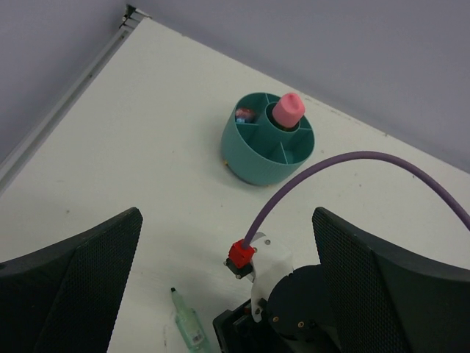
Going by the photo, to move the green marker at (188,323) to where the pink marker at (289,109) is, would you go right or left?
Answer:
right
Is the pink marker at (289,109) down or up from the green marker at (188,323), going by the image?
Answer:
up
Is the pink marker at (289,109) too big across to fit between gripper fingers set to 8.4 cm?
Answer:
no
